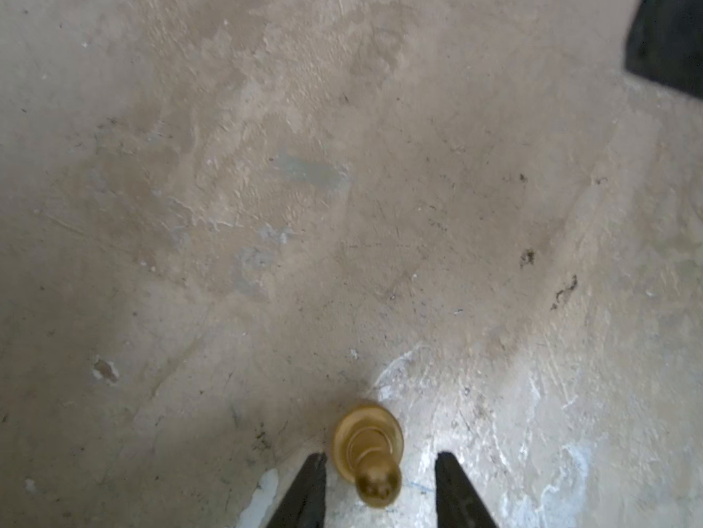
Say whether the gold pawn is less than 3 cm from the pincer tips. yes
